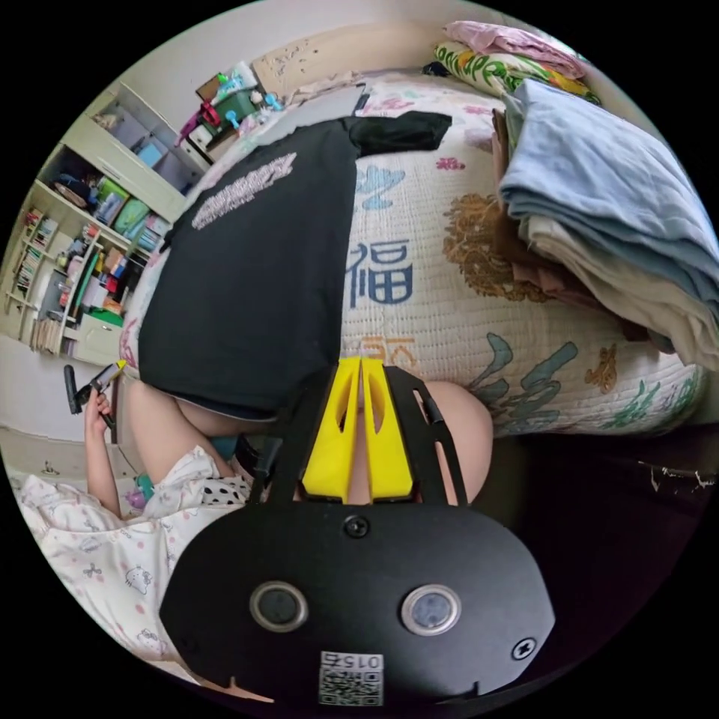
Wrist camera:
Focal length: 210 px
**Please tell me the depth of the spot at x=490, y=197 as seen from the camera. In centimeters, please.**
22.8 centimetres.

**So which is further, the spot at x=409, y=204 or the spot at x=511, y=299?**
The spot at x=409, y=204.

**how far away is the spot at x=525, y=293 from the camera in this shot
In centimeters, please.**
19.9 centimetres.

